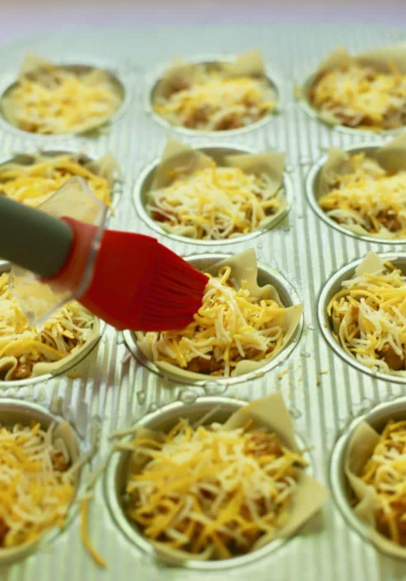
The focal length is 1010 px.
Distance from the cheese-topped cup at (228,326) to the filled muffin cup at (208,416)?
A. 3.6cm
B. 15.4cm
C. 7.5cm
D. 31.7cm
A.
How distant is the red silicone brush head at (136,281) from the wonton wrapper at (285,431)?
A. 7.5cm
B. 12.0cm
A.
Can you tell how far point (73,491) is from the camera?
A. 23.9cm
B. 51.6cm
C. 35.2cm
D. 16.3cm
C.
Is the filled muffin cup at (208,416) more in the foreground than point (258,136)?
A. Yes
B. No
A.
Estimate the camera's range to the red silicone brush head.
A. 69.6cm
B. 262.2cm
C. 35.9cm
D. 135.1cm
C.
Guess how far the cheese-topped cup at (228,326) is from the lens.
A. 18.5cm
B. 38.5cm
B.
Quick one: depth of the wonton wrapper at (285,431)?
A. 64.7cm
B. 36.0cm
B.
